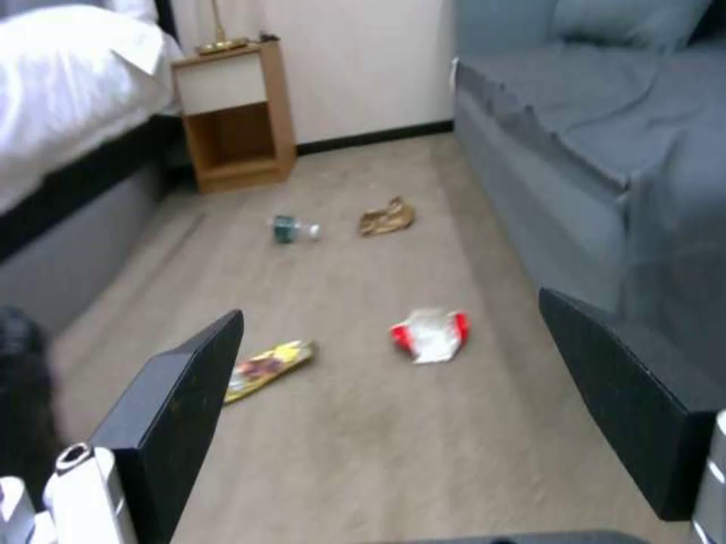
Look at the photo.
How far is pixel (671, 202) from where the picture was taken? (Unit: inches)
16.1 inches
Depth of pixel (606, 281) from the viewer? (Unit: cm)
50.5 centimetres
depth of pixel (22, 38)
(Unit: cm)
100.3 centimetres
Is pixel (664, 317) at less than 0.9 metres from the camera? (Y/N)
Y
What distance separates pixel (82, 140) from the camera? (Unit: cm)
108.3 centimetres
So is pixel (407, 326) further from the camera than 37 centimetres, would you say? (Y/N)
Y
